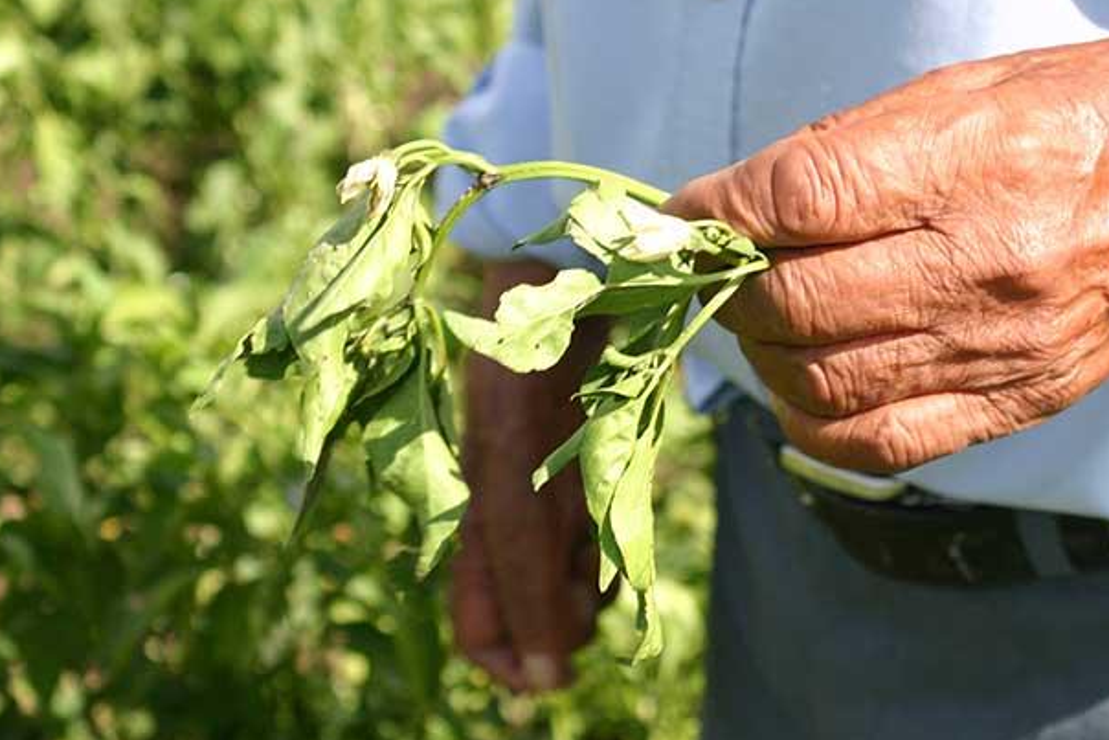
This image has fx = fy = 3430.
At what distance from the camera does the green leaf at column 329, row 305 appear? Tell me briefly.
Estimated at 0.830 metres.
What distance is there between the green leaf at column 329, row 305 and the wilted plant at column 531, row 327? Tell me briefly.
Around 0.051 metres.
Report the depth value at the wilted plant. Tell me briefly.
The depth is 0.820 metres.
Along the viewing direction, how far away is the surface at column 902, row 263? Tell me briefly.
0.864 metres, roughly.
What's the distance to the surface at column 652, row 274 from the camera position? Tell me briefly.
Looks like 0.823 metres.
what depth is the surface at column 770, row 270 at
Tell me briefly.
I'd estimate 0.864 metres.
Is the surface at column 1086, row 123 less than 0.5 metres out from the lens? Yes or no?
no
